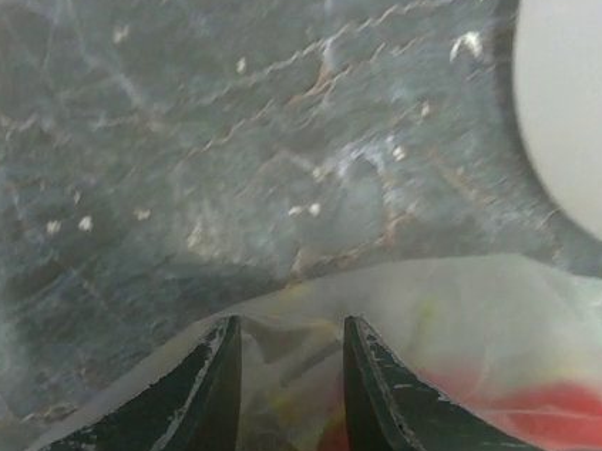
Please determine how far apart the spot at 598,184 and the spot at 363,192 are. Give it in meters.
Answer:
0.066 m
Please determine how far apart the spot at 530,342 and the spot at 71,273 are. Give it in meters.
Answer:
0.151 m
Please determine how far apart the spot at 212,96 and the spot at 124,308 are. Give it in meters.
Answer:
0.057 m
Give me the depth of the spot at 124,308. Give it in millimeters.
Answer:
152 mm
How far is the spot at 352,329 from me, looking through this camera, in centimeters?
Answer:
13.7 cm
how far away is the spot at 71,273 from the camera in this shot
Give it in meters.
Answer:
0.146 m
